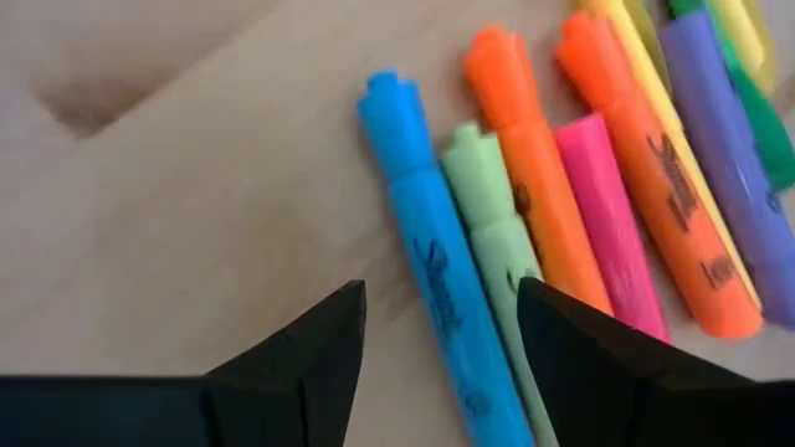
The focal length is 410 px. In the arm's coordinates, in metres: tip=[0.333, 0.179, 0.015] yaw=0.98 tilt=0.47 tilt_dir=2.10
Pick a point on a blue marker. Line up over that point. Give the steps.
Blue marker: at (434, 268)
Where the gripper would land: (423, 289)
Gap right in the picture ~ 0.002 m
Gap up in the picture ~ 0.005 m
Picture right, in the arm's axes = (cos(yaw), sin(yaw)) = (cos(0.98), sin(0.98)) = (0.557, 0.830)
Picture up, in the arm's axes = (-sin(yaw), cos(yaw)) = (-0.830, 0.557)
Move = gap right * picture right + gap up * picture up = 0.002 * (0.557, 0.830) + 0.005 * (-0.830, 0.557) = (-0.003, 0.004) m
Goal = tip + move = (0.333, 0.179) + (-0.003, 0.004) = (0.330, 0.183) m
Length of the move = sqrt((-0.003)**2 + 0.004**2) = 0.005 m
Lined up already (within 0.02 m)? 0.005 < 0.02, so yes
